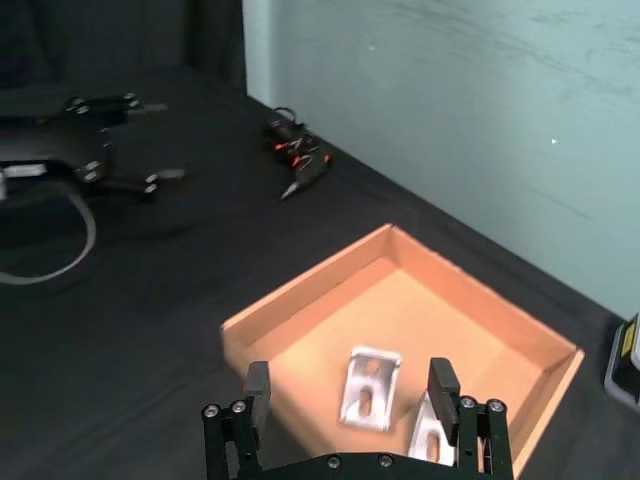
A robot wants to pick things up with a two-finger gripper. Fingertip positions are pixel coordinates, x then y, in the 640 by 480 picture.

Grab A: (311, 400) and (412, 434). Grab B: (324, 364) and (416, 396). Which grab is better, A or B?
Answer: B

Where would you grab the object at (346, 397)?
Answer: [[334, 373], [404, 388]]

